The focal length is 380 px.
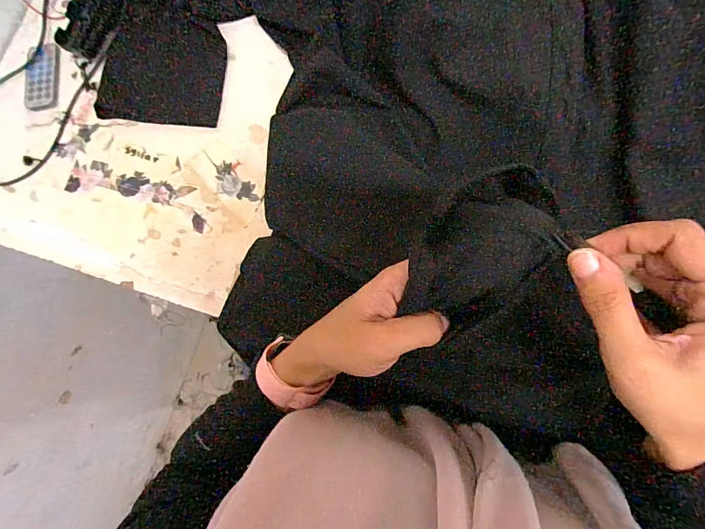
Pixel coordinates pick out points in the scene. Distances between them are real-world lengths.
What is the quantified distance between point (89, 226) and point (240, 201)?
17.6 centimetres

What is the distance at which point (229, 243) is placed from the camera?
1.366 ft

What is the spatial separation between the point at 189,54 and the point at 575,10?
0.406 metres

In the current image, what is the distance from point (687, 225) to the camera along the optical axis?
0.182 m

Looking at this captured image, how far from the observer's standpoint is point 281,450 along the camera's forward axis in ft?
0.735

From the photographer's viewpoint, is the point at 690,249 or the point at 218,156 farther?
the point at 218,156

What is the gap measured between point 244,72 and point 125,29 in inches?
5.92

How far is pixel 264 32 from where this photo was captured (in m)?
0.446

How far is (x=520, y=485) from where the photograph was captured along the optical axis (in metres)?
0.219

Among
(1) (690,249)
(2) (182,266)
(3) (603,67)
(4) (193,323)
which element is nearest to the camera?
(1) (690,249)

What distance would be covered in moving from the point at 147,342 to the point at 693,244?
475mm

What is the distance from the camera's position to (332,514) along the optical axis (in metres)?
0.188

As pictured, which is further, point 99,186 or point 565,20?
point 99,186

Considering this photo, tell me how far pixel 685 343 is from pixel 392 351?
0.467 feet

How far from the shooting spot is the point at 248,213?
0.417 metres

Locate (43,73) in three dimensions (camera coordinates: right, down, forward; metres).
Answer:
(-0.369, -0.228, 0.458)

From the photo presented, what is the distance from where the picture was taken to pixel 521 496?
0.209 metres

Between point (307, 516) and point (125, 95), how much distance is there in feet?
1.547

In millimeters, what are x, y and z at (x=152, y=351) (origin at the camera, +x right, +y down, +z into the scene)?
(-227, 98, 434)

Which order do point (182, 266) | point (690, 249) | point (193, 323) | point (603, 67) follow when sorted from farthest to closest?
point (193, 323) > point (182, 266) > point (603, 67) > point (690, 249)

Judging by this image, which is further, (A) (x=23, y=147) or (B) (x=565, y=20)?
(A) (x=23, y=147)

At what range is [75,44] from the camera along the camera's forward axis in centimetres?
45.0

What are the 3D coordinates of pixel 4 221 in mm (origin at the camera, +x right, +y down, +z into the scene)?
(-398, -49, 439)
